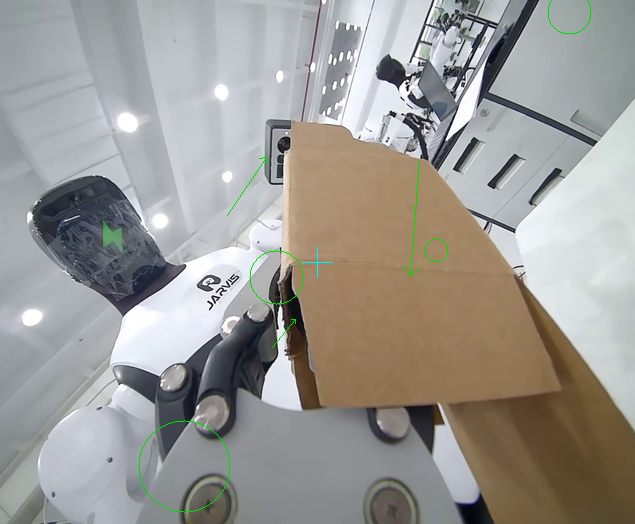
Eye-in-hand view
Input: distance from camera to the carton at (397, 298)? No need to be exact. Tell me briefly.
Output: Somewhere near 75mm.
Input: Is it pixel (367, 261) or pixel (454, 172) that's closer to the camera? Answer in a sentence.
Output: Pixel (367, 261) is closer.
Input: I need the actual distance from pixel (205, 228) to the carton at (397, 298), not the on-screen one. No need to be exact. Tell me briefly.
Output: Estimated: 5374mm.
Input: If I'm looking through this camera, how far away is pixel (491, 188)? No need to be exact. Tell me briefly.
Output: About 777mm.
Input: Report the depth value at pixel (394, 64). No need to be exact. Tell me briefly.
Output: Looks like 1906mm.
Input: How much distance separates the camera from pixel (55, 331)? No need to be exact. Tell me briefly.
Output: About 2949mm from the camera.
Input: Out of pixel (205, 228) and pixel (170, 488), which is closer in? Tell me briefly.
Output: Pixel (170, 488), it seems.
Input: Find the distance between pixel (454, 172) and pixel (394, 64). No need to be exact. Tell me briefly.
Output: Somewhere around 1747mm.
